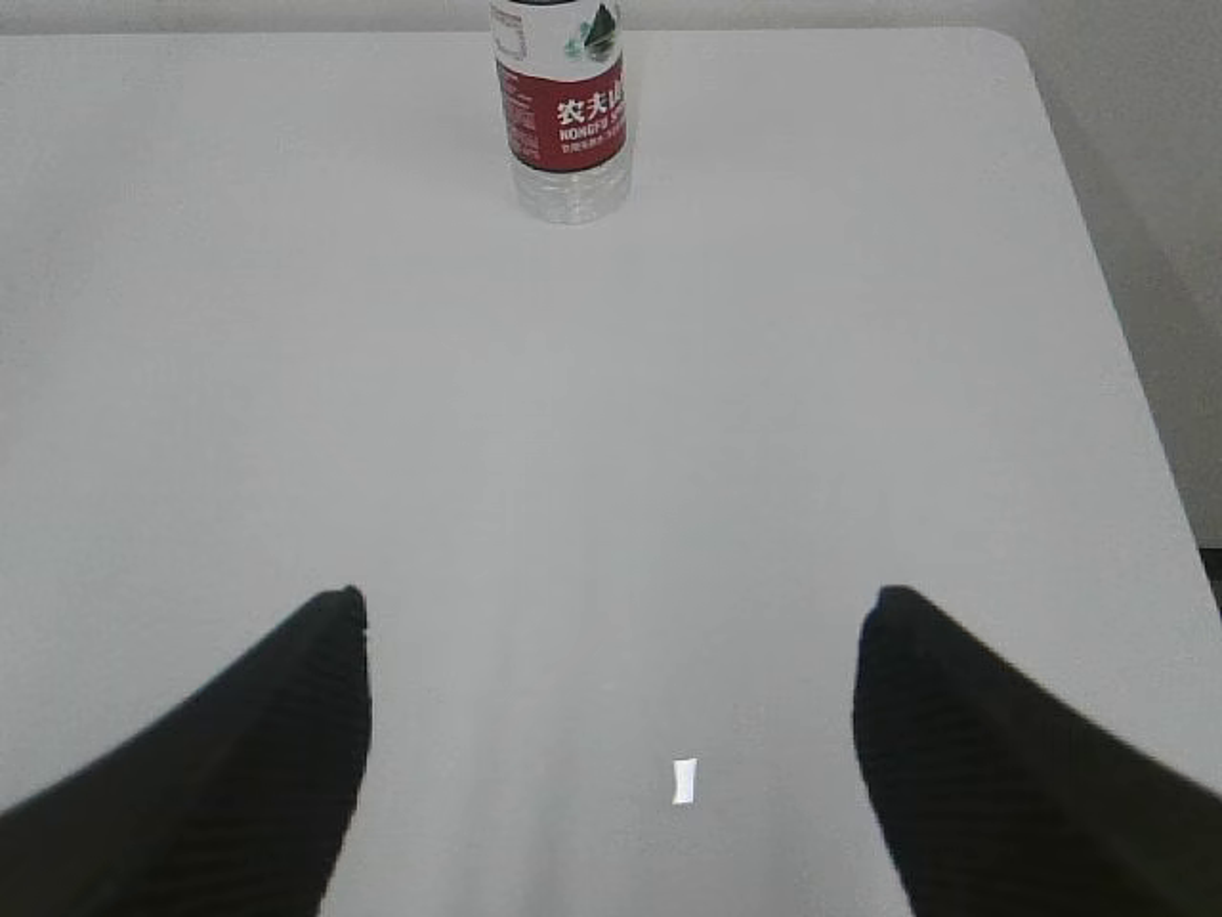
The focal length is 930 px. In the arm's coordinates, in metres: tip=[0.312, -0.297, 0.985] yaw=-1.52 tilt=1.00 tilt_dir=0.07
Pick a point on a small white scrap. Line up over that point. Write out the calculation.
Small white scrap: at (684, 768)
Where the gripper would land: (623, 863)
Gap right in the picture ~ 0.021 m
Gap up in the picture ~ 0.029 m
Picture right, in the arm's axes = (cos(yaw), sin(yaw)) = (cos(-1.52), sin(-1.52)) = (0.051, -0.999)
Picture up, in the arm's axes = (-sin(yaw), cos(yaw)) = (0.999, 0.051)
Move = gap right * picture right + gap up * picture up = 0.021 * (0.051, -0.999) + 0.029 * (0.999, 0.051) = (0.030, -0.019) m
New position = tip + move = (0.312, -0.297) + (0.030, -0.019) = (0.342, -0.316) m
Length of the move = sqrt(0.030**2 + (-0.019)**2) = 0.036 m
Lined up already (within 0.02 m)? 0.036 >= 0.02, so no
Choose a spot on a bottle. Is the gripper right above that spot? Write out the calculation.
Bottle: at (558, 46)
Where the gripper would land: (623, 863)
Gap right in the picture ~ -0.019 m
Gap up in the picture ~ 0.328 m
Picture right, in the arm's axes = (cos(yaw), sin(yaw)) = (cos(-1.52), sin(-1.52)) = (0.051, -0.999)
Picture up, in the arm's axes = (-sin(yaw), cos(yaw)) = (0.999, 0.051)
Move = gap right * picture right + gap up * picture up = -0.019 * (0.051, -0.999) + 0.328 * (0.999, 0.051) = (0.327, 0.036) m
New position = tip + move = (0.312, -0.297) + (0.327, 0.036) = (0.639, -0.261) m
Length of the move = sqrt(0.327**2 + 0.036**2) = 0.329 m
Lined up (within 0.02 m)? 0.329 >= 0.02, so no
